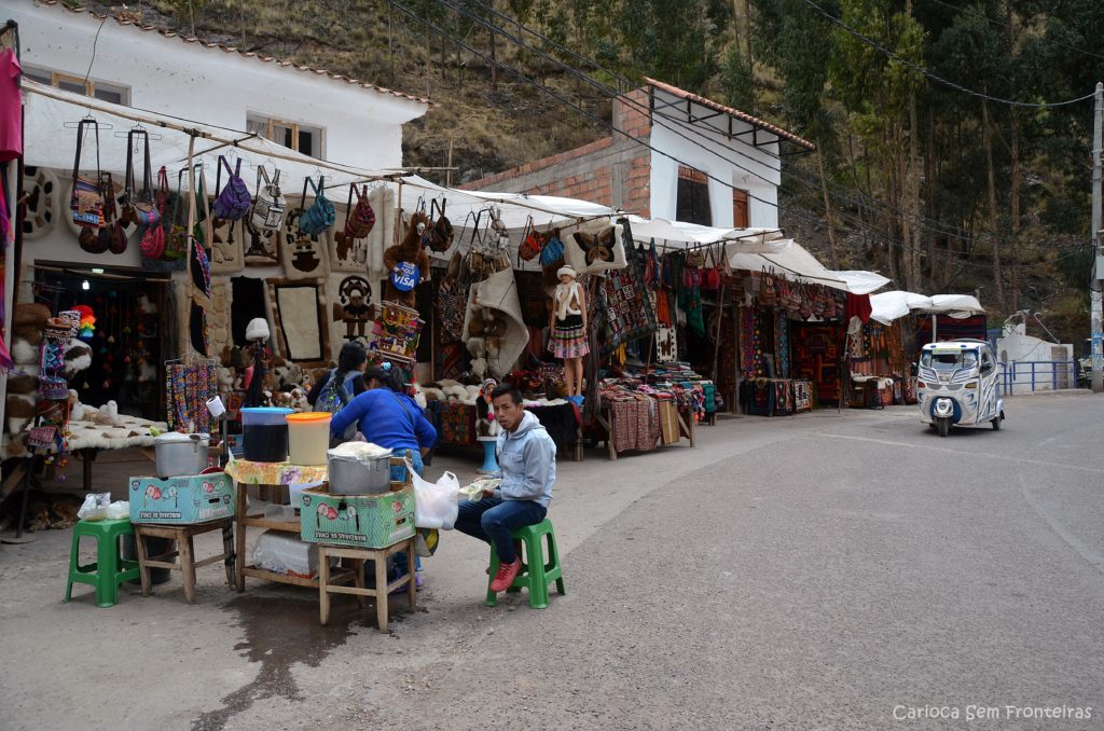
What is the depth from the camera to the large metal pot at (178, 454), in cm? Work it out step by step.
Edges: (154, 454), (209, 454)
Actual size parallel to the image plane ≈ 34.1 cm
Size in the image = 209 − 154 = 55 px
Focal length ≈ 810 px
Distance from the camera = focal length × actual size / size in the image = 810 × 34.1 / 55 = 502.2 cm
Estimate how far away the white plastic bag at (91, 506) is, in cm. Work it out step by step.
Edges: (77, 512), (107, 512)
Actual size parallel to the image plane ≈ 18.6 cm
Size in the image = 107 − 77 = 30 px
Distance from the camera = focal length × actual size / size in the image = 810 × 18.6 / 30 = 502.2 cm
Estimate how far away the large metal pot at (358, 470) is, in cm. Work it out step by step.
Edges: (327, 472), (389, 472)
Actual size parallel to the image plane ≈ 34.5 cm
Size in the image = 389 − 327 = 62 px
Distance from the camera = focal length × actual size / size in the image = 810 × 34.5 / 62 = 450.7 cm
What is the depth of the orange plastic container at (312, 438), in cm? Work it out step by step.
Edges: (309, 411), (309, 465)
Actual size parallel to the image plane ≈ 33.3 cm
Size in the image = 465 − 411 = 54 px
Distance from the camera = focal length × actual size / size in the image = 810 × 33.3 / 54 = 499.5 cm
